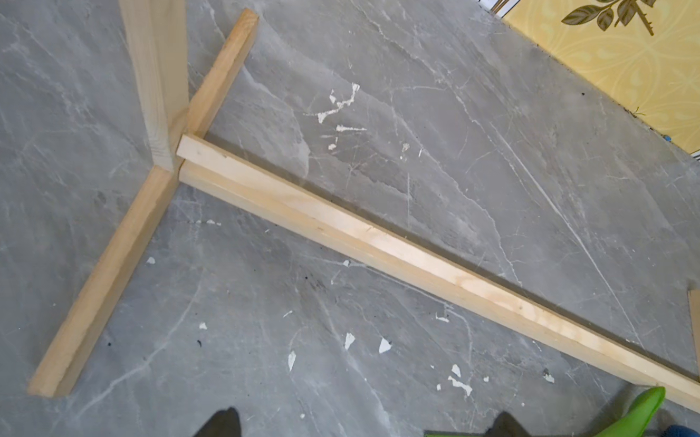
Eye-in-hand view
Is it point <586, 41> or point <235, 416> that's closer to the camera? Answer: The closer one is point <235, 416>.
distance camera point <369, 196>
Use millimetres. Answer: Maybe 302 mm.
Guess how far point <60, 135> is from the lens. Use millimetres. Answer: Maybe 225 mm.
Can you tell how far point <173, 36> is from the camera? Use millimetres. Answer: About 144 mm.
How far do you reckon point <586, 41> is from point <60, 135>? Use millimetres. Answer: Roughly 618 mm.
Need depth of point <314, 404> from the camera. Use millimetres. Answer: I'd say 231 mm.
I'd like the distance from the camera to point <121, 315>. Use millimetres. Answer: That's 206 mm.
